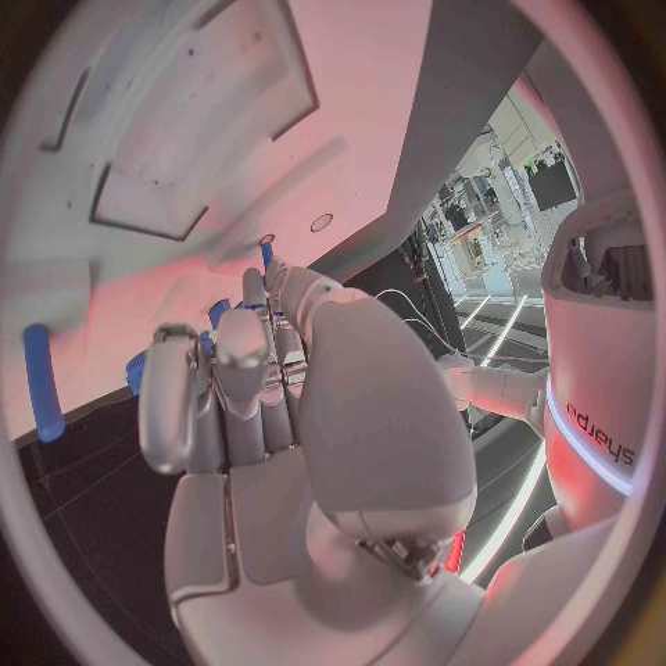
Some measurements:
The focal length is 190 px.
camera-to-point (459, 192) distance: 96 inches
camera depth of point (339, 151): 4 inches
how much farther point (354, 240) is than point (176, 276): 7 inches
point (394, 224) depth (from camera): 12 inches
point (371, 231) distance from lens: 11 inches
